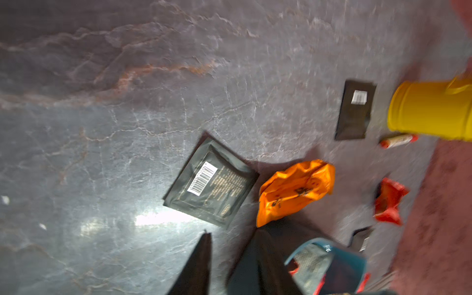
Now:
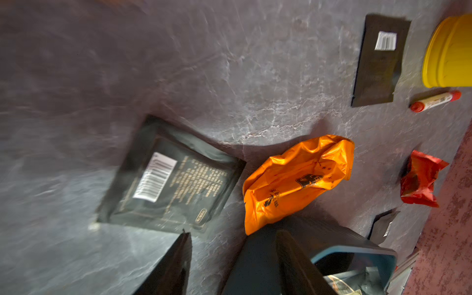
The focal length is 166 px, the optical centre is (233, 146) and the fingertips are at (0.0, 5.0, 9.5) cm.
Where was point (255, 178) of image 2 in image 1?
[267, 185]
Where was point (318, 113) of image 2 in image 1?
[310, 143]
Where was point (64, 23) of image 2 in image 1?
[172, 83]
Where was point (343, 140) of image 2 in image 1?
[328, 164]
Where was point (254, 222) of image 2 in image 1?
[263, 218]
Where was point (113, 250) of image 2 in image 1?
[166, 228]
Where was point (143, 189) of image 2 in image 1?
[193, 186]
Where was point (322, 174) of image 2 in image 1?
[312, 187]
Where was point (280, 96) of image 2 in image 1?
[286, 130]
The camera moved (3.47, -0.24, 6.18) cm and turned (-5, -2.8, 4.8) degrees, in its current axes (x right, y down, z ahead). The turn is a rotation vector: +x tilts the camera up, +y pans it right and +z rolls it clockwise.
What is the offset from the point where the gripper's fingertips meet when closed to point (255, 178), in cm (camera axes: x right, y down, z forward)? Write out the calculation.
Same point in image 1: (267, 185)
Lens distortion: small
Corrected for the turn = (267, 185) rotated by (5, 2.8, -4.8) degrees = (277, 167)
Parallax in x = 277 − 255 = 22 px
Pixels from centre = 277 − 233 = 44 px
Depth = (focal length × move right − pixels from centre × move ahead) / parallax = (166 × 3.47 − 44 × 6.18) / 22 = (576.02 − 271.92) / 22 = 304.1 / 22 = 13.8 cm
Right of the camera ≈ 1.7 cm
Down from the camera ≈ 2.5 cm
From the fingertips = (right, down, depth) − fingertips = (1.7, 2.5, 13.8) − (0.0, 5.0, 9.5) = (1.7, -2.5, 4.3) cm
Between the fingers? no
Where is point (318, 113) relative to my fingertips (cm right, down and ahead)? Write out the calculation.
Same point in image 1: (310, 143)
Lens distortion: small
Corrected for the turn = (310, 143) rotated by (5, 2.8, -4.8) degrees = (320, 121)
Parallax in y = 121 − 113 = 8 px, too small to triangulate
Depth ≈ 18.2 cm
Right of the camera ≈ 9.3 cm
Down from the camera ≈ -3.4 cm
From the fingertips = (right, down, depth) − fingertips = (9.3, -3.4, 18.2) − (0.0, 5.0, 9.5) = (9.3, -8.4, 8.7) cm
Between the fingers? no
